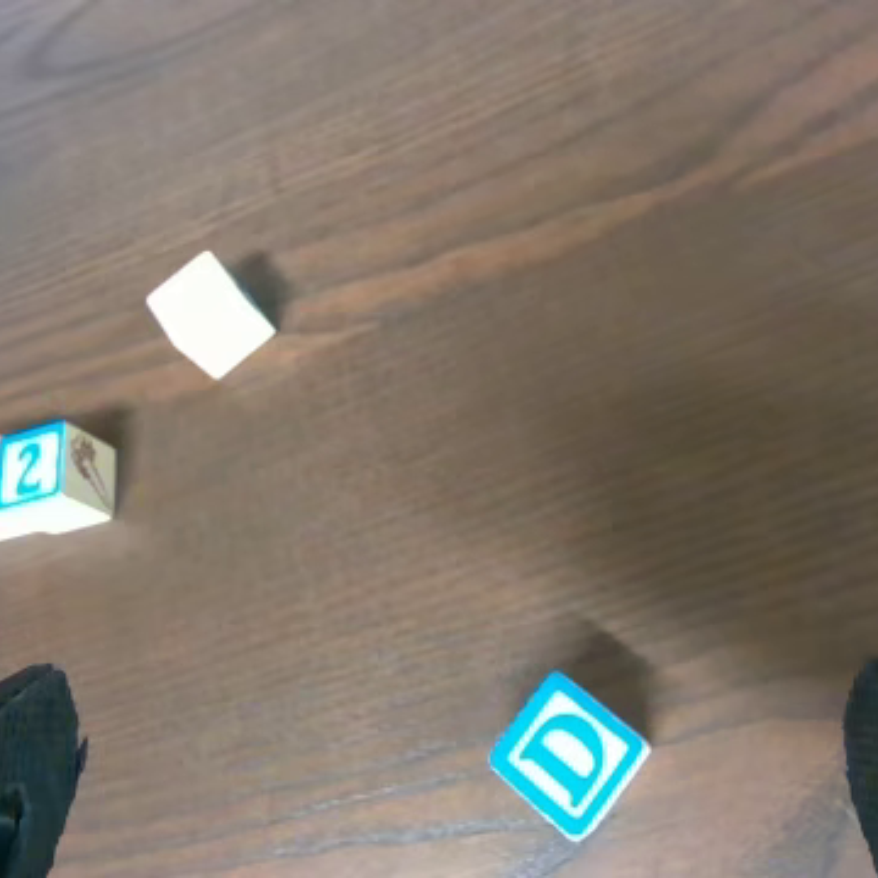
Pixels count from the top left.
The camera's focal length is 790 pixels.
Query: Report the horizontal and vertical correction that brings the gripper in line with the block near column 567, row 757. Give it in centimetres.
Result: 2.9cm right, 8.5cm down
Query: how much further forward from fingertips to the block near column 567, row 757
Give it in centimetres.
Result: around 7.6cm
